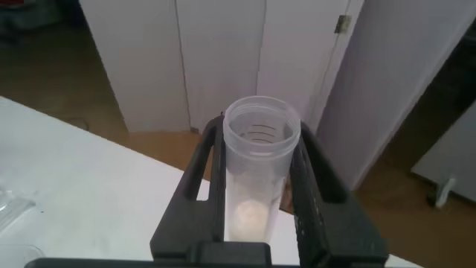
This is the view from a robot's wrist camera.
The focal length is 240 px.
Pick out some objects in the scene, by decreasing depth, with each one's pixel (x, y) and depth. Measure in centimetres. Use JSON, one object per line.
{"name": "white cabinet", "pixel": [169, 65], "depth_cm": 122.3}
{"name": "white door", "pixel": [454, 155], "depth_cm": 110.7}
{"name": "white door", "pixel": [291, 52], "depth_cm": 80.6}

